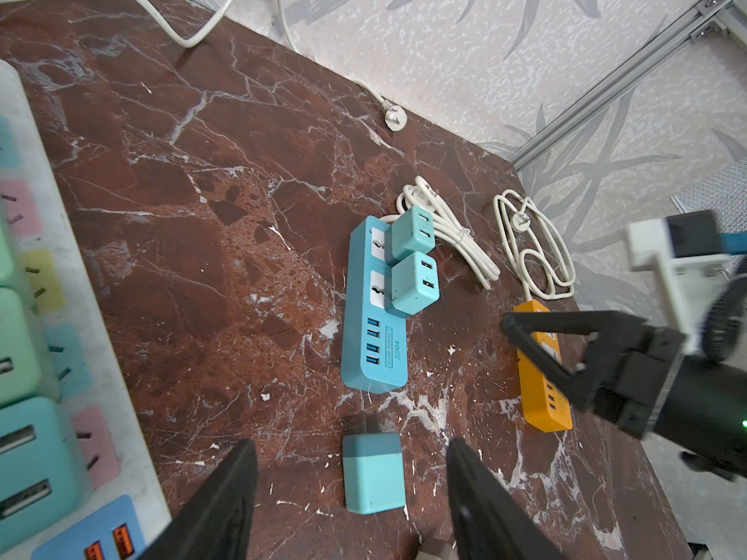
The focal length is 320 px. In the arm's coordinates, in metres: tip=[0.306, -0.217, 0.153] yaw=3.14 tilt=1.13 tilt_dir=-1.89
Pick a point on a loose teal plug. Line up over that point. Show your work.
Loose teal plug: at (373, 478)
Where the gripper would land: (225, 473)
Offset right in the picture ≈ 0.096 m
Offset up in the picture ≈ -0.002 m
Picture right, in the arm's axes = (cos(yaw), sin(yaw)) = (cos(3.14), sin(3.14)) = (-1.000, 0.002)
Picture up, in the arm's axes = (-sin(yaw), cos(yaw)) = (-0.002, -1.000)
Move = offset right × picture right + offset up × picture up = 0.096 × (-1.000, 0.002) + (-0.002) × (-0.002, -1.000) = (-0.096, 0.002) m
Target = tip + move = (0.306, -0.217) + (-0.096, 0.002) = (0.210, -0.215) m
Length of the move = √((-0.096)² + 0.002²) = 0.096 m
Lined up before the move (within 0.02 m)? 0.096 ≥ 0.02, so no
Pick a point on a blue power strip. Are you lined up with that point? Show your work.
Blue power strip: at (373, 311)
Where the gripper would land: (225, 473)
Offset right in the picture ≈ 0.095 m
Offset up in the picture ≈ 0.116 m
Picture right, in the arm's axes = (cos(yaw), sin(yaw)) = (cos(3.14), sin(3.14)) = (-1.000, 0.002)
Picture up, in the arm's axes = (-sin(yaw), cos(yaw)) = (-0.002, -1.000)
Move = offset right × picture right + offset up × picture up = 0.095 × (-1.000, 0.002) + 0.116 × (-0.002, -1.000) = (-0.095, -0.116) m
Target = tip + move = (0.306, -0.217) + (-0.095, -0.116) = (0.211, -0.333) m
Length of the move = √((-0.095)² + (-0.116)²) = 0.150 m
Lined up (within 0.02 m)? 0.150 ≥ 0.02, so no
